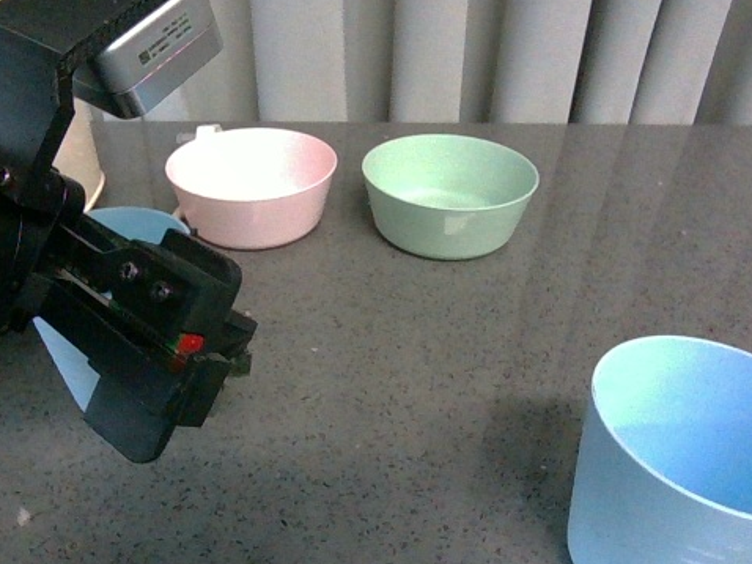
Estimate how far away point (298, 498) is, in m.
0.262
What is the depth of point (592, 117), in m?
0.611
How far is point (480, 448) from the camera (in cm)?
28.3
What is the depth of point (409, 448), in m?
0.285
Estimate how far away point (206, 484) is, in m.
0.268
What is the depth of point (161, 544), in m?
0.244
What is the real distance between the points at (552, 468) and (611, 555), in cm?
7.3
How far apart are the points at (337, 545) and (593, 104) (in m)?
0.528
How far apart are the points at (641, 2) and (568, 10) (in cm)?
5.9
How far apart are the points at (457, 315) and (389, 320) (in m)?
0.041
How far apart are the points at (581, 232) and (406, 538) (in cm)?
29.0
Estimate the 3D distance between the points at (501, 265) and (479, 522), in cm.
19.8
